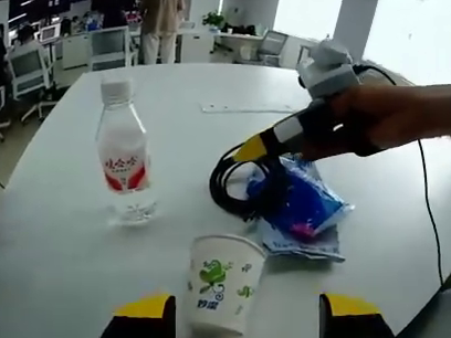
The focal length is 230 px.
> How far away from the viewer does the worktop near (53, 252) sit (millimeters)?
Approx. 208 millimeters.
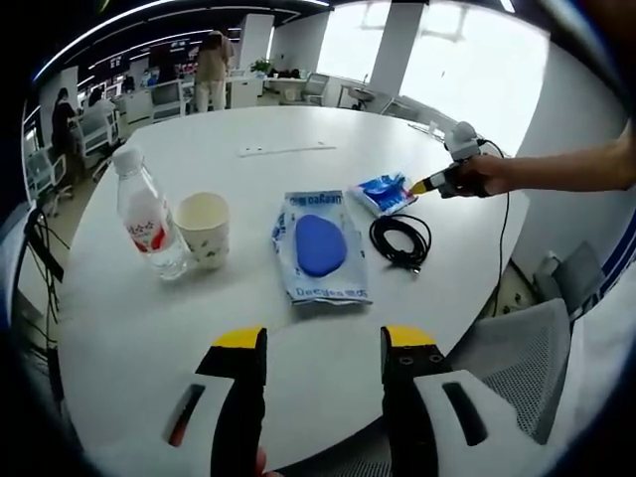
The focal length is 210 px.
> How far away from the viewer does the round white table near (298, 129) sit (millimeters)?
Approx. 675 millimeters.
